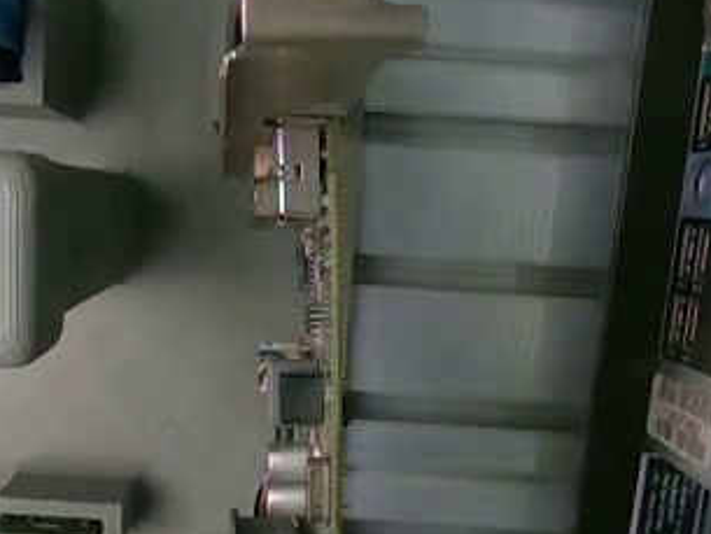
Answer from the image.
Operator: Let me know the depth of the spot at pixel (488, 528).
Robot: 11.0 in
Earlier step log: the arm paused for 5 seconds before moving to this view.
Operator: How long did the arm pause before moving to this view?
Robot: 5 seconds
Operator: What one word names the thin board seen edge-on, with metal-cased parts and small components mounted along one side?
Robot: Circuitboard
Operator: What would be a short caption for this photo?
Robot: Circuit board seen edge-on over a grey surface
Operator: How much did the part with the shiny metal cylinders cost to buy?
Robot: Can't tell from the photo
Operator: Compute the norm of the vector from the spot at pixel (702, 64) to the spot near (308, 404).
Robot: 6.3 in
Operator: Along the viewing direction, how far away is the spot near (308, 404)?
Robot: 5.9 in
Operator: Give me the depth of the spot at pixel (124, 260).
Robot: 9.7 in
